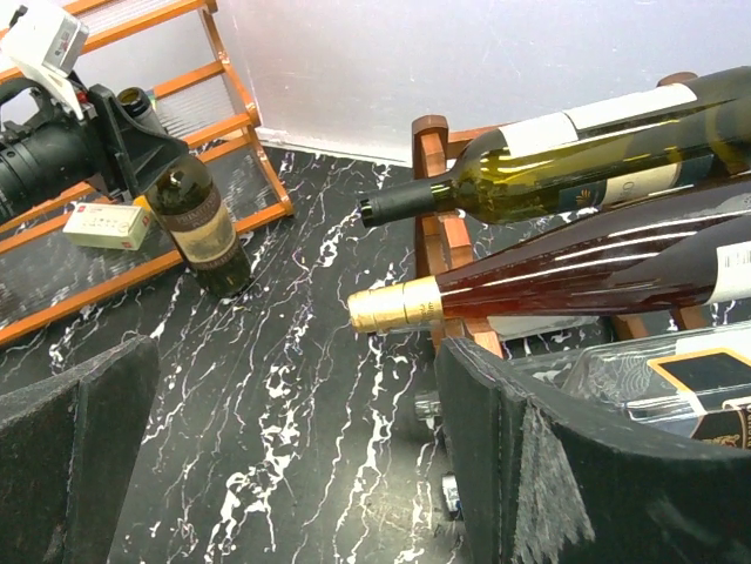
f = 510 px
After spinning the image a full circle, would the wine bottle at column 190, row 212 lie left or right of centre?

left

If you had to point to where the wine bottle at column 190, row 212 is, would you point left or right of centre?

left

